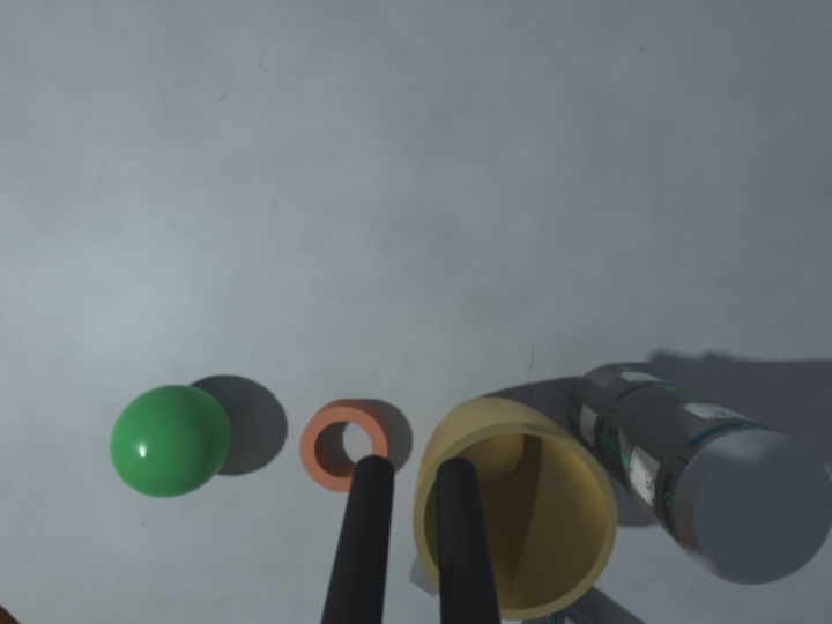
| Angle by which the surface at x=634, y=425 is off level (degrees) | 90 |
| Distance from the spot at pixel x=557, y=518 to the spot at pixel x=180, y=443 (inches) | 7 |
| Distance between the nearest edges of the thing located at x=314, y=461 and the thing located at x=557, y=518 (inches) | 1 |
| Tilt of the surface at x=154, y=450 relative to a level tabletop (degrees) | 11 |
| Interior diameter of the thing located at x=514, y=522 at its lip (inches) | 3 |
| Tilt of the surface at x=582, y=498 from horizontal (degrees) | 86 |
